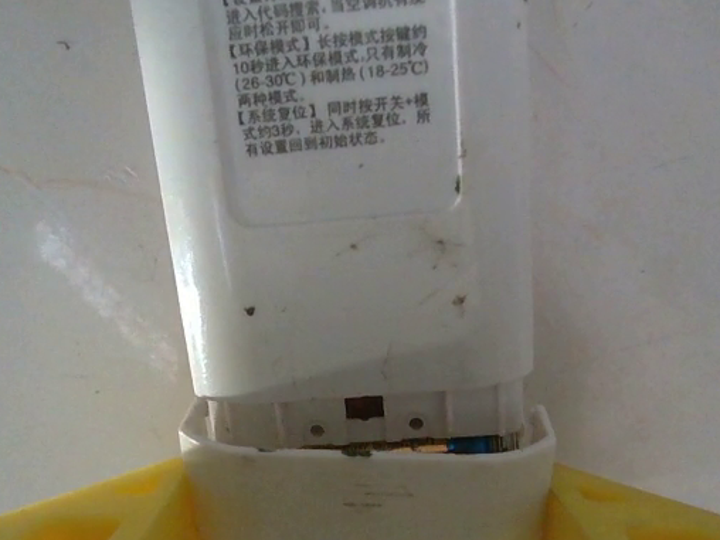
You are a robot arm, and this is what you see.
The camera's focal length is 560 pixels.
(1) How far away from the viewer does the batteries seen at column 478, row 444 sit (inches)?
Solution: Its depth is about 3.2 in.
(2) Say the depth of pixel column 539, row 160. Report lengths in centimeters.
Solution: That's 9.0 cm.
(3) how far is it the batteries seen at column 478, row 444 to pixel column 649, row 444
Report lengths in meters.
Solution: The distance is about 0.039 m.
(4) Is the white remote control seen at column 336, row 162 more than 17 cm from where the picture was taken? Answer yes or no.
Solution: no
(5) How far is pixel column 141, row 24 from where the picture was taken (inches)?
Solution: Close to 3.0 in.
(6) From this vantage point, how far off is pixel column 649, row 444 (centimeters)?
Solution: Close to 9.9 cm.
